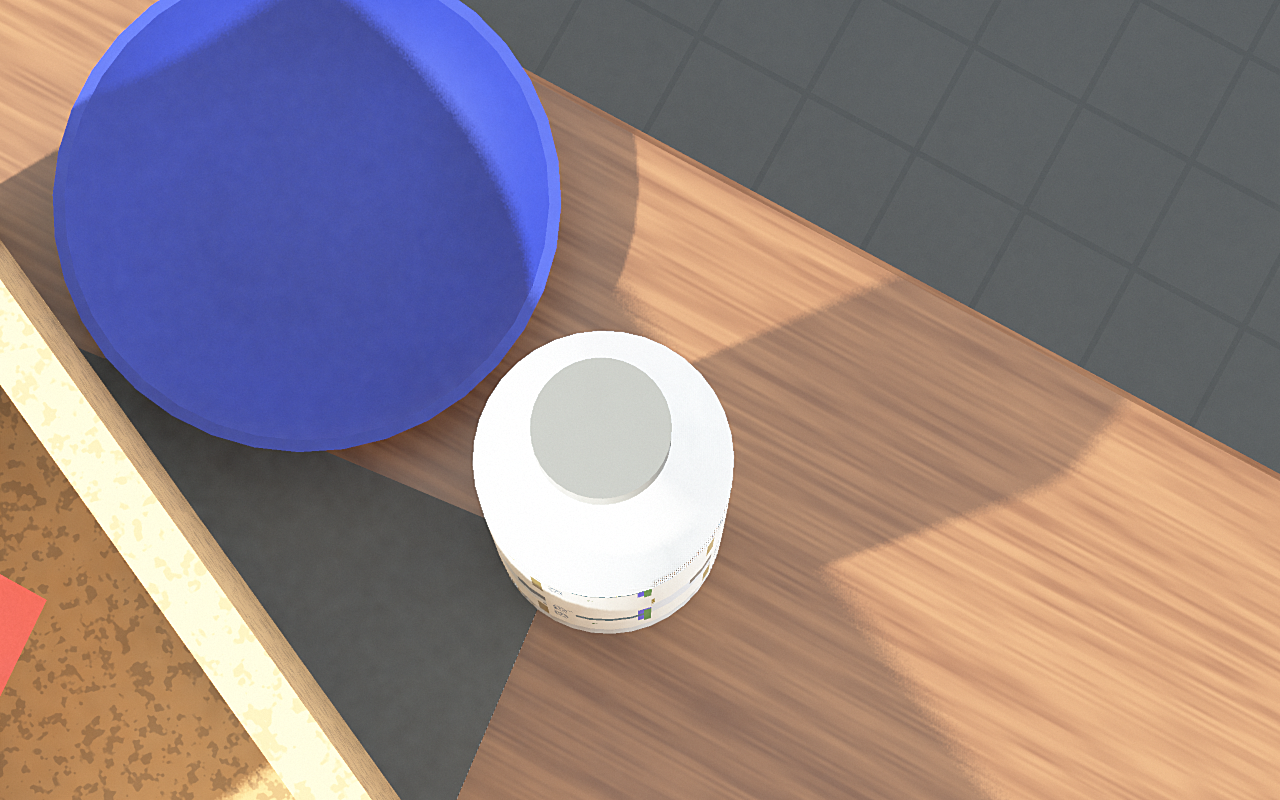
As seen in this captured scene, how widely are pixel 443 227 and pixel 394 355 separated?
1.43 inches

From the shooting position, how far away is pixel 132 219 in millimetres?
1021

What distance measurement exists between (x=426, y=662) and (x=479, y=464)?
13.9 centimetres

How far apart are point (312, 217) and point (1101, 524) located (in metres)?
0.218

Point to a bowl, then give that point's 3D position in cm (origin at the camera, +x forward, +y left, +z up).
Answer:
(306, 213), at (102.8, 8.6, 4.8)

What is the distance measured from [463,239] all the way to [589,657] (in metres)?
0.112

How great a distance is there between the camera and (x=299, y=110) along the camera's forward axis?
103.2 cm

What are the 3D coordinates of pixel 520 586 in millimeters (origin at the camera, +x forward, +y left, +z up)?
(987, 30, -46)

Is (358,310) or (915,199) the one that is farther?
(915,199)

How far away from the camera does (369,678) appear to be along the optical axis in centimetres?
101.6

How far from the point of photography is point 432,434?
1.026m

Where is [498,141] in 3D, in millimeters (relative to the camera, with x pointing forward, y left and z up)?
(1020, 36, 66)

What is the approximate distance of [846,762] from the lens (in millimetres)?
1014

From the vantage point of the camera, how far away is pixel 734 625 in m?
1.019

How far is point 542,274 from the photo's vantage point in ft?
3.285

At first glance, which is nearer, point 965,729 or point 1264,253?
point 965,729

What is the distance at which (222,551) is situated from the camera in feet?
3.330

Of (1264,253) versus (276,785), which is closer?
(276,785)
